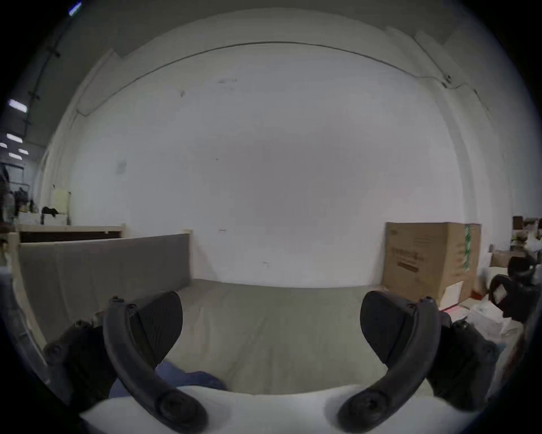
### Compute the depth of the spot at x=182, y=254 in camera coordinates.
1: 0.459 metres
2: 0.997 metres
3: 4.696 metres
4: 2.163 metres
2

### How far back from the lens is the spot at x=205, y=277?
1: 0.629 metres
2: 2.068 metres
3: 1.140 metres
3

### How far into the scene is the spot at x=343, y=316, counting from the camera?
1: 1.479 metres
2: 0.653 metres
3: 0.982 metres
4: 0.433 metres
2

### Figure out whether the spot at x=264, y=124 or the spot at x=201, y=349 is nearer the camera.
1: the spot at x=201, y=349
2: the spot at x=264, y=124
1

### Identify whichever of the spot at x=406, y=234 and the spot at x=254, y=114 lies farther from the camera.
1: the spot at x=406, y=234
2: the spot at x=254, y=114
2

